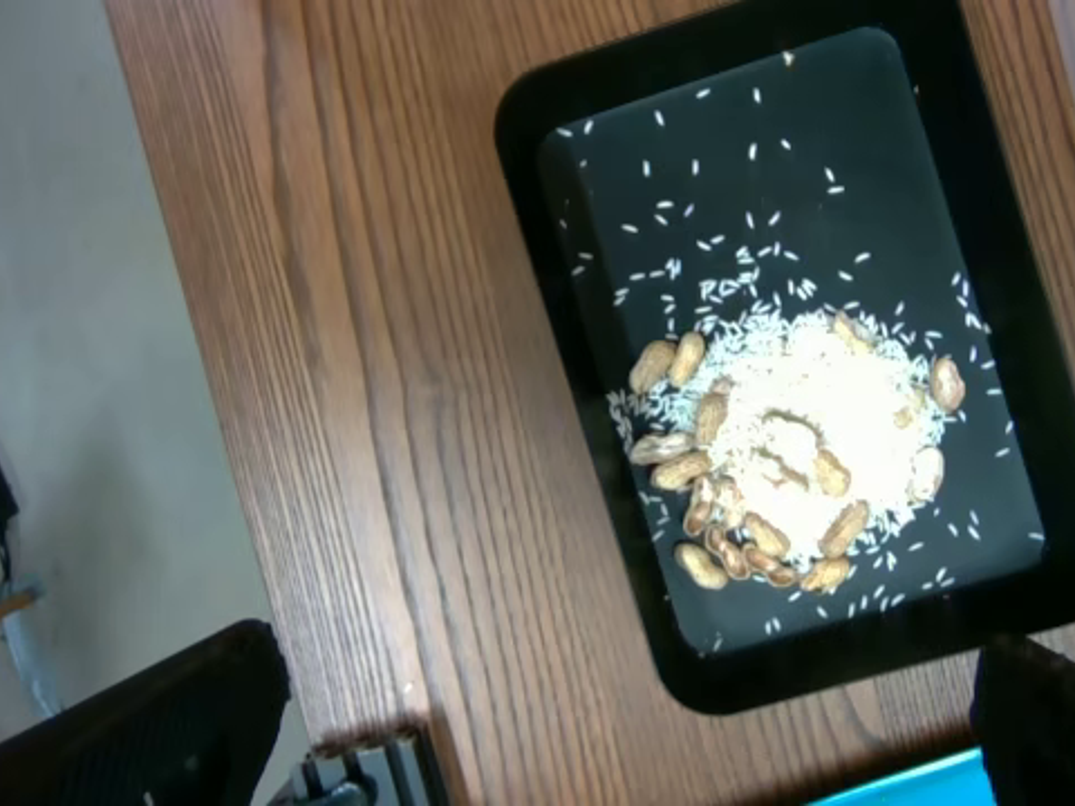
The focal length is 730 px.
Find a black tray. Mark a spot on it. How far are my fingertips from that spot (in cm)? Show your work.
Where the fingertips would meet: at (624, 662), depth ≈ 9.5 cm
Black tray: at (881, 63), depth ≈ 31.5 cm
Ahead = object depth - fingertip depth = 31.5 - 9.5 = 22.0 cm
Right of the fingertips ≈ 11.0 cm
Down from the fingertips ≈ -18.2 cm
Distance = sqrt(ahead^2 + right^2 + down^2) = sqrt(22.0^2 + 11.0^2 + (-18.2)^2) = 30.6 cm
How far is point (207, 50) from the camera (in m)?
0.337
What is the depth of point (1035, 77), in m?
0.313
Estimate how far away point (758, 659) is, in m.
0.324
